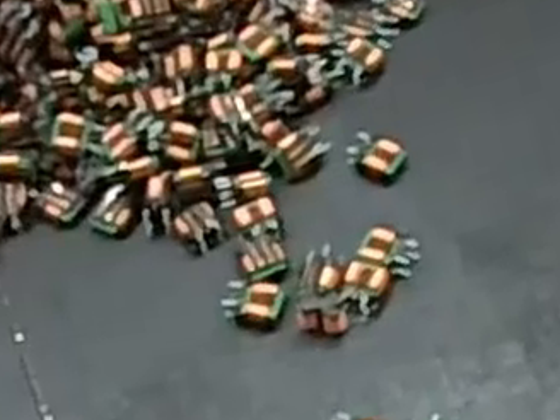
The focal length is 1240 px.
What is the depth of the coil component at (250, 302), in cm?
43.5
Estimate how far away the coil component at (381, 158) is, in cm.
47.0
